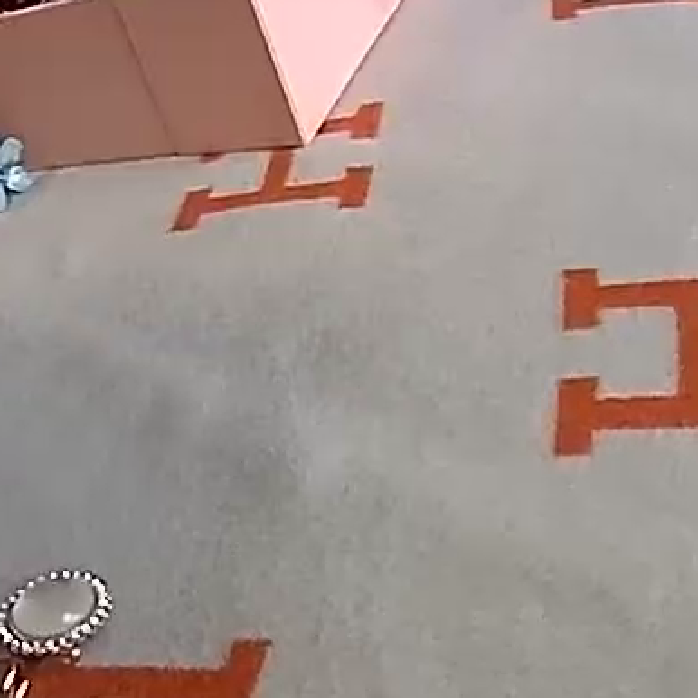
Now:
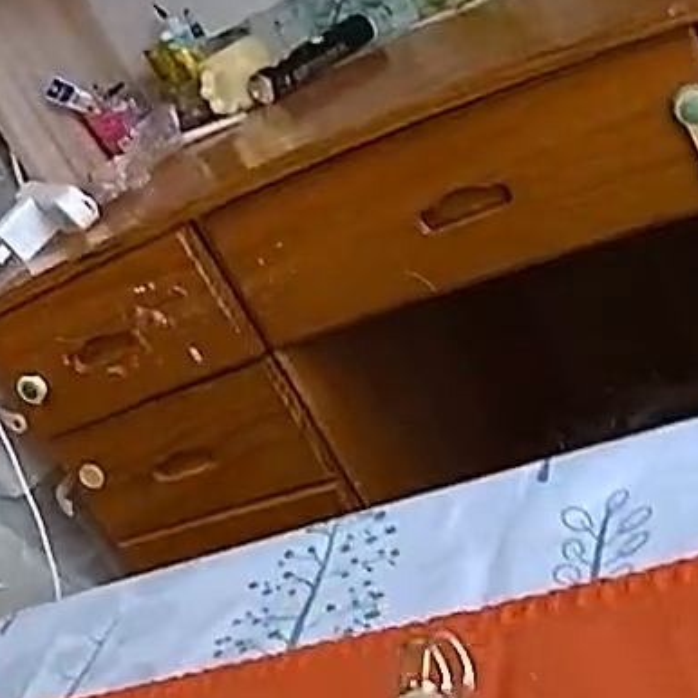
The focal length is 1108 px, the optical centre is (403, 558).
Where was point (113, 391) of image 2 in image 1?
out of view
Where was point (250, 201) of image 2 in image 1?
out of view
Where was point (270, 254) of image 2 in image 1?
out of view
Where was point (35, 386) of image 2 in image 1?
out of view
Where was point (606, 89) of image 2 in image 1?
out of view
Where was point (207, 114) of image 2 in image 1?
out of view
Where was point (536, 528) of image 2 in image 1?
out of view
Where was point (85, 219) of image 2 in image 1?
out of view
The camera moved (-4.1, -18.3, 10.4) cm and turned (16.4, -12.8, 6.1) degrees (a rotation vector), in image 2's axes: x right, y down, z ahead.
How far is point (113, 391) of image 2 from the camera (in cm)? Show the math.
Same point in image 1: out of view, so can't triangulate
Depth ≈ 114.6 cm
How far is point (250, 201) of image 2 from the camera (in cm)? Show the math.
Same point in image 1: out of view, so can't triangulate
Depth ≈ 97.1 cm
